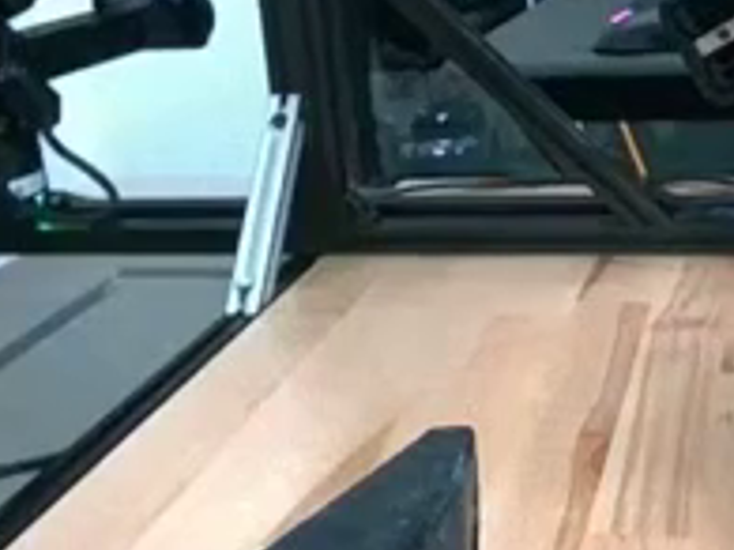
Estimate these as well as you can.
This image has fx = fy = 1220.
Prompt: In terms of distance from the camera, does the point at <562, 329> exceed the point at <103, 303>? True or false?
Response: False

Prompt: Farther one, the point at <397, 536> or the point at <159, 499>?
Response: The point at <159, 499>

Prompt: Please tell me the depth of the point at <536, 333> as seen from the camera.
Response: 64.9 cm

